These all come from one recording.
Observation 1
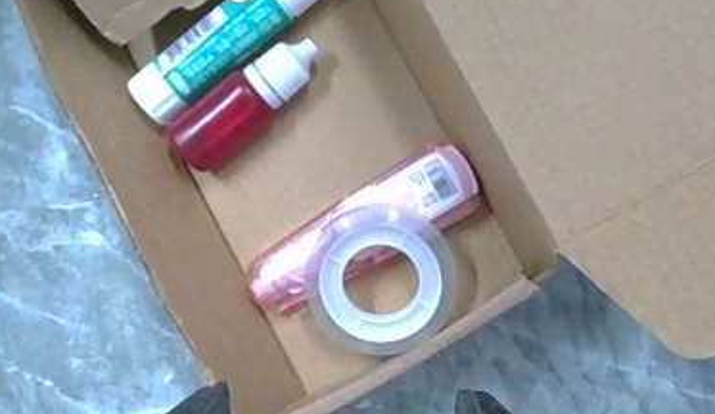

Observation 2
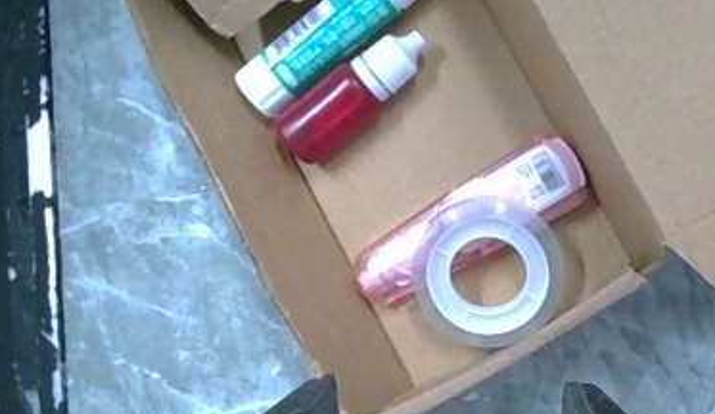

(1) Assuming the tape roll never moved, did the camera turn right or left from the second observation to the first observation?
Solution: right
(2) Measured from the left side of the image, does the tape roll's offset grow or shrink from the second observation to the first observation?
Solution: shrink
